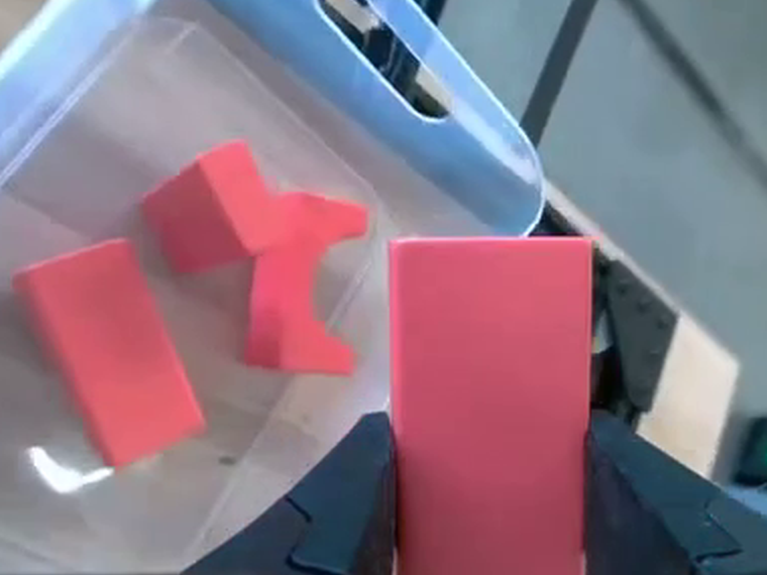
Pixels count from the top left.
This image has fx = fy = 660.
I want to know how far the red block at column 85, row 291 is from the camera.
18.4 centimetres
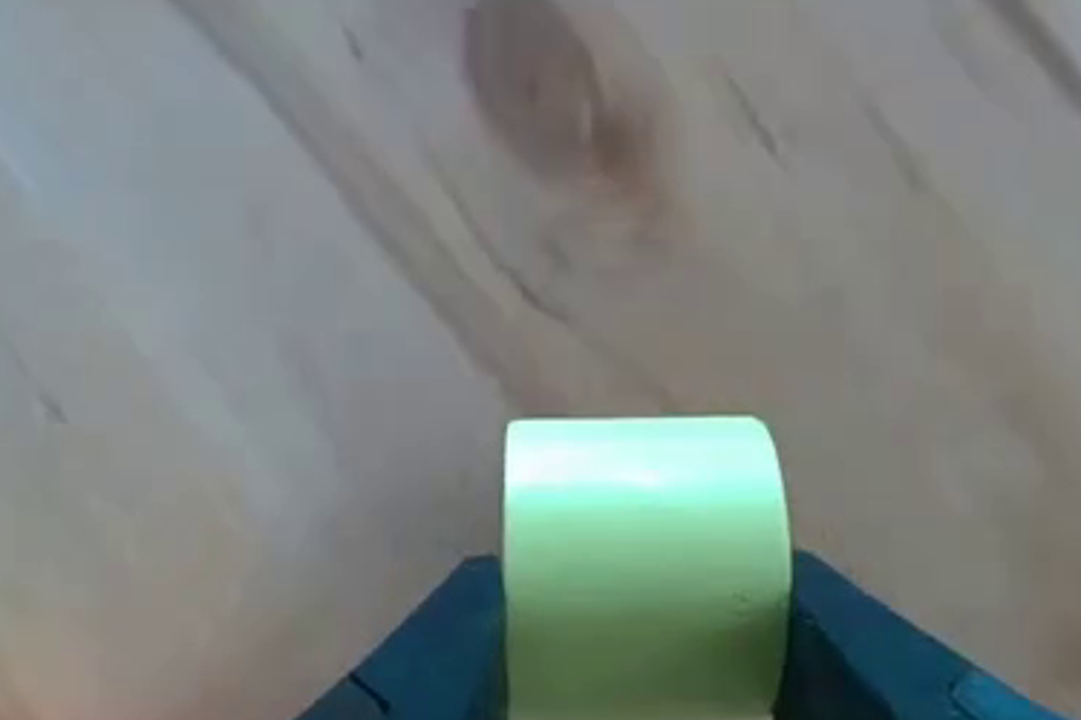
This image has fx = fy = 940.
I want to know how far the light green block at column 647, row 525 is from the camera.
9.4 centimetres
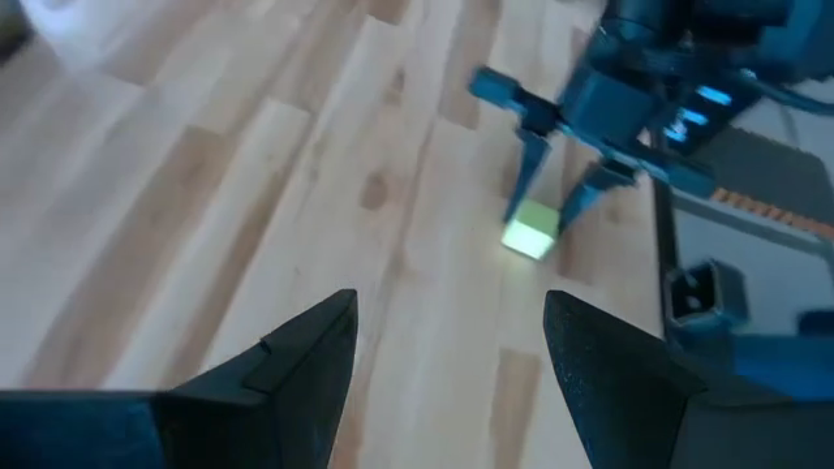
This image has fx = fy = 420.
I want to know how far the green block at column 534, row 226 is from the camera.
31.5 centimetres
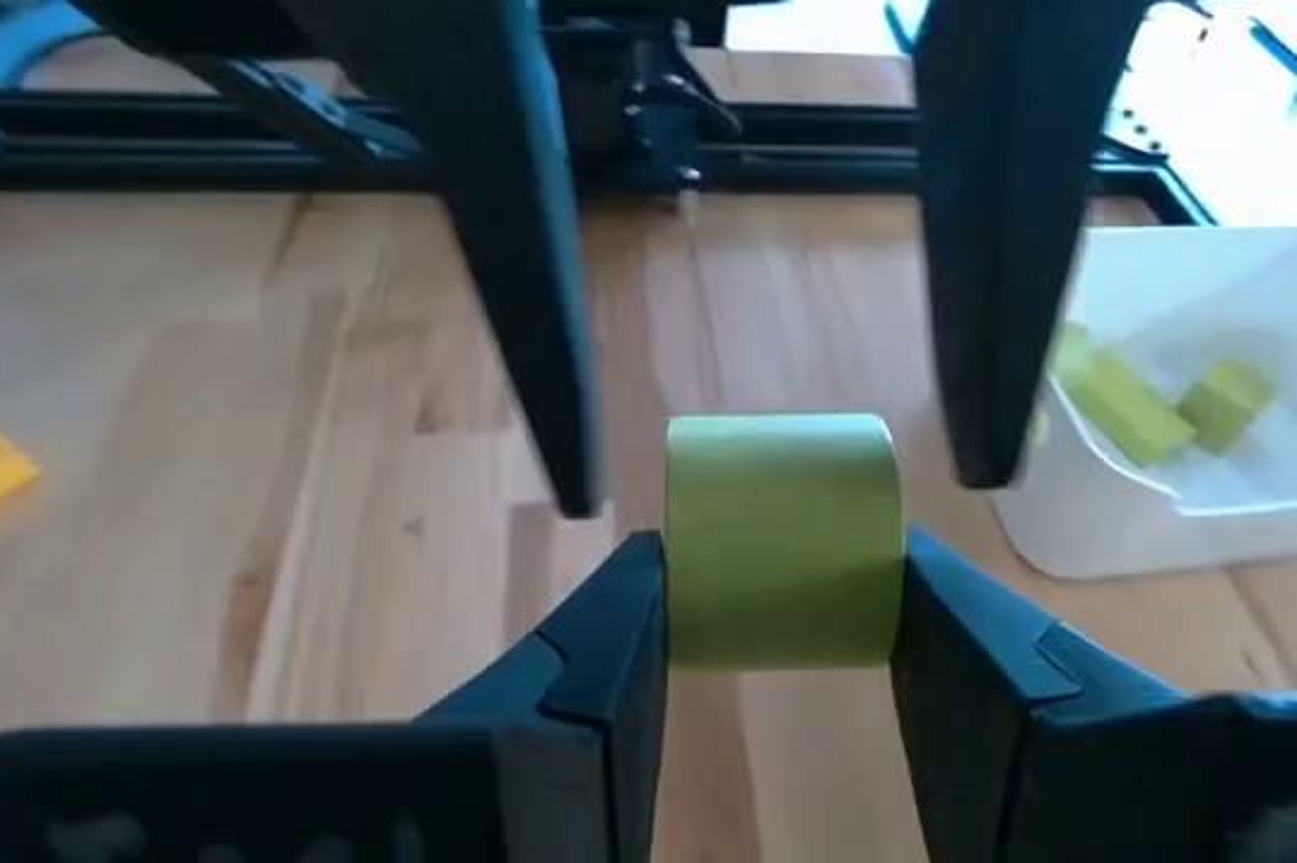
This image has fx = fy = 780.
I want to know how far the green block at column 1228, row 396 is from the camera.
37.3 centimetres
